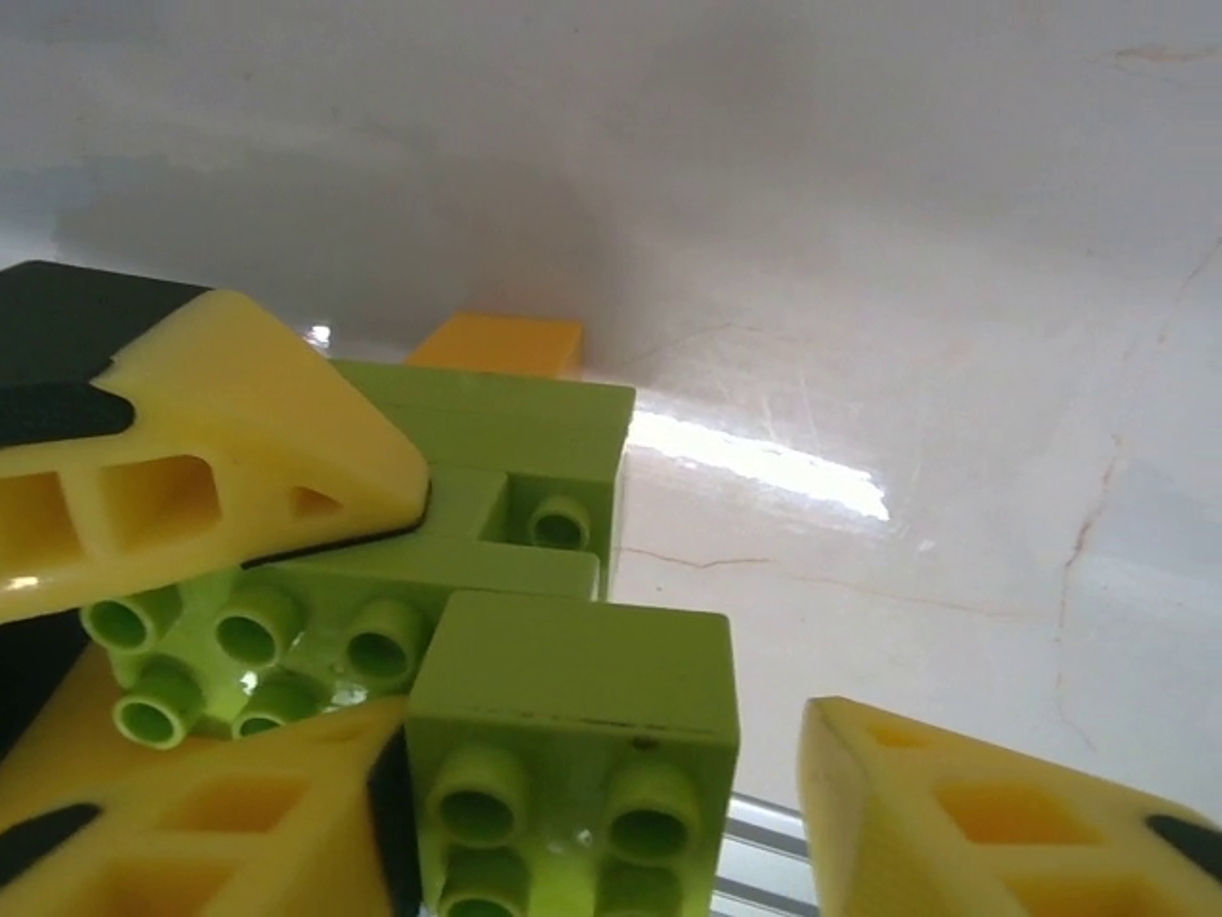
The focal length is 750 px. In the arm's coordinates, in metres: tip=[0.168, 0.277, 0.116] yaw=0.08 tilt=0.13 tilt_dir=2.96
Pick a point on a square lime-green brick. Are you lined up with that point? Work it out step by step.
Square lime-green brick: at (573, 717)
Going straight down, the gripper lands at: (618, 727)
Gap right in the picture ~ -0.002 m
Gap up in the picture ~ 0.017 m
Picture right, in the arm's axes = (cos(yaw), sin(yaw)) = (cos(0.08), sin(0.08)) = (0.997, 0.080)
Picture up, in the arm's axes = (-sin(yaw), cos(yaw)) = (-0.080, 0.997)
Move = gap right * picture right + gap up * picture up = -0.002 * (0.997, 0.080) + 0.017 * (-0.080, 0.997) = (-0.003, 0.017) m
Target = tip + move = (0.168, 0.277) + (-0.003, 0.017) = (0.165, 0.294) m
Distance to move = sqrt((-0.003)**2 + 0.017**2) = 0.017 m
Lined up (within 0.02 m)? 0.017 < 0.02, so yes
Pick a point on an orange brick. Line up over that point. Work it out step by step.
Orange brick: at (497, 344)
Going straight down, the gripper lands at: (618, 727)
Gap right in the picture ~ -0.037 m
Gap up in the picture ~ 0.023 m
Picture right, in the arm's axes = (cos(yaw), sin(yaw)) = (cos(0.08), sin(0.08)) = (0.997, 0.080)
Picture up, in the arm's axes = (-sin(yaw), cos(yaw)) = (-0.080, 0.997)
Move = gap right * picture right + gap up * picture up = -0.037 * (0.997, 0.080) + 0.023 * (-0.080, 0.997) = (-0.039, 0.020) m
Target = tip + move = (0.168, 0.277) + (-0.039, 0.020) = (0.129, 0.297) m
Distance to move = sqrt((-0.039)**2 + 0.020**2) = 0.044 m
Lined up to begin with (within 0.02 m)? 0.044 >= 0.02, so no
